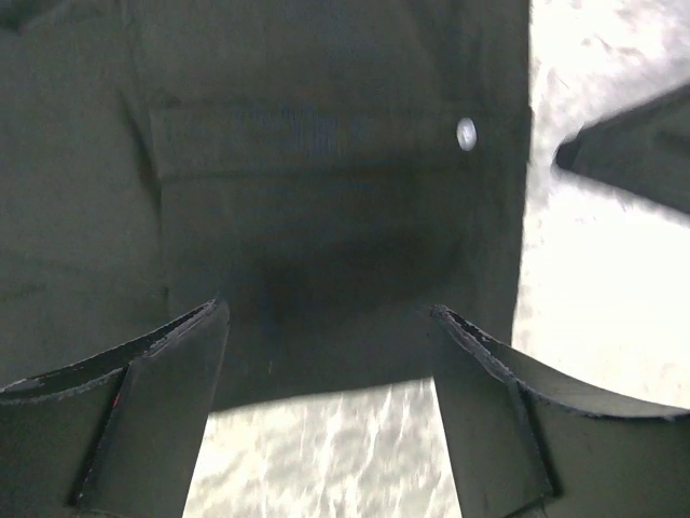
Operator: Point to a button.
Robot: (466, 133)
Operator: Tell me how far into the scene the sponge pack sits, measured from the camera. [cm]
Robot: No sponge pack in view, so I can't say.
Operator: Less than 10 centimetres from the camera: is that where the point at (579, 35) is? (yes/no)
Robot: No
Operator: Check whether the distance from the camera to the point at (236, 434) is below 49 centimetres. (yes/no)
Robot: Yes
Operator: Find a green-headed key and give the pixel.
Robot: There isn't a green-headed key in this view.
